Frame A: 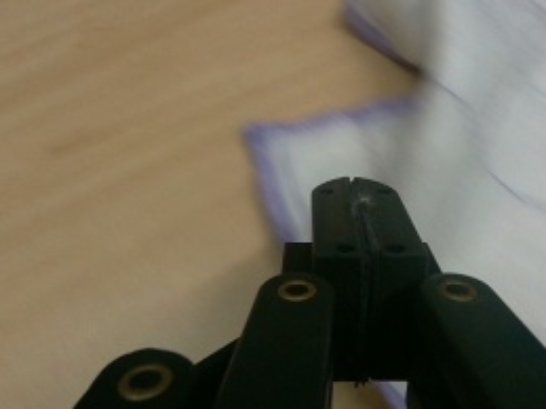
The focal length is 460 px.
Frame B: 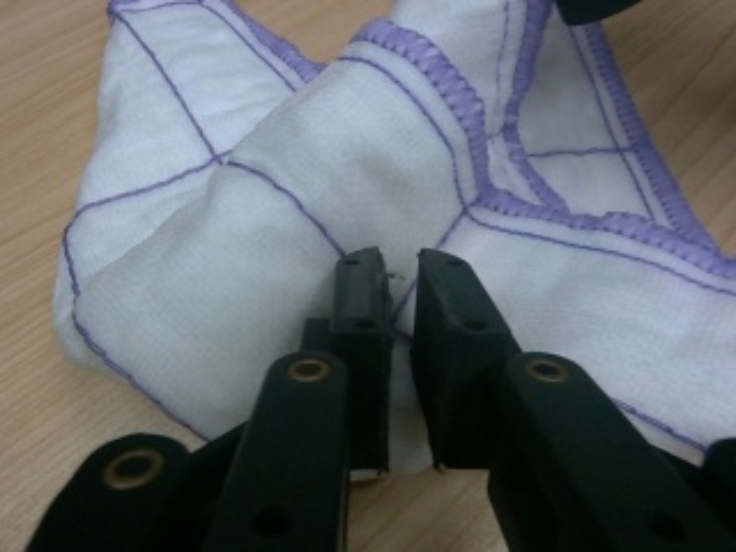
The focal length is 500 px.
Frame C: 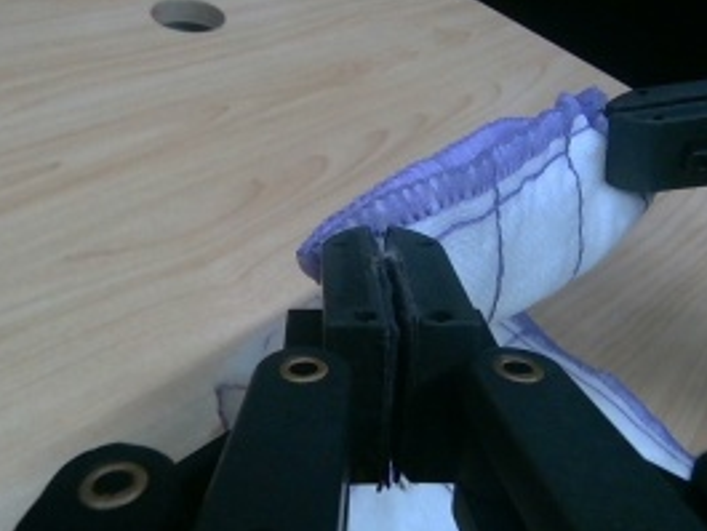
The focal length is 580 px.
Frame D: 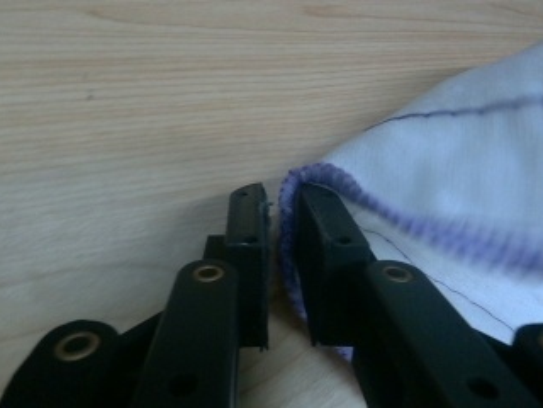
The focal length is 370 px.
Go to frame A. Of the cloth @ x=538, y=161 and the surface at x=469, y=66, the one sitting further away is the surface at x=469, y=66.
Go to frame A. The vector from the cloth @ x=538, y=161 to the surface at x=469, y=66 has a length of 0.052 m.
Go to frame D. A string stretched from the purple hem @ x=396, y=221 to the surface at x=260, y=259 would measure 0.056 m.
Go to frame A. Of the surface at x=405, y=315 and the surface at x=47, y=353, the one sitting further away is the surface at x=47, y=353.
